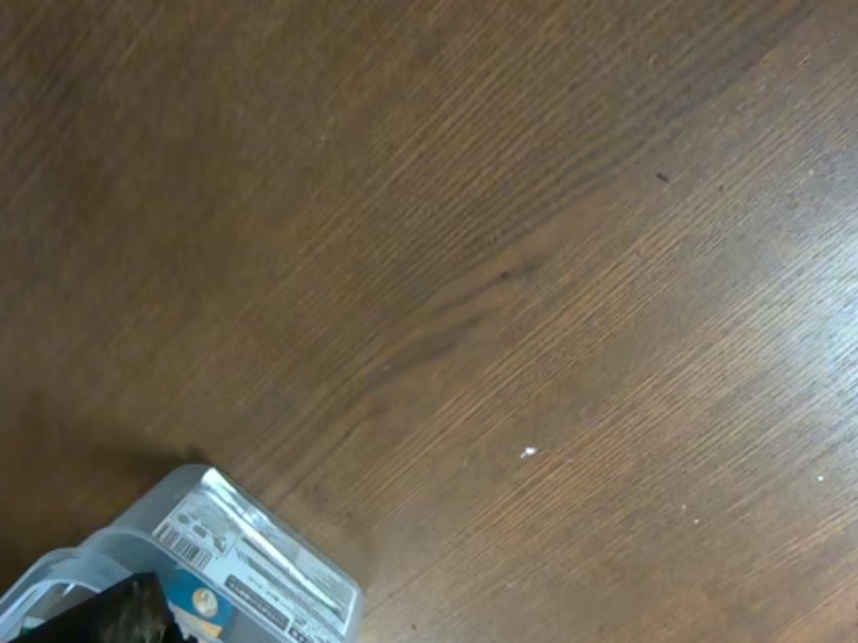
1. What is the projected distance from the fingertips to the container at 265,602 along the approach direction in inches? Roughly is fine. Leave out the unit.
5
2. Quick one: lateral offset from the jaws to the container at 265,602 in inches? Roughly is fine. Leave out the unit. Count right as positive.
-4
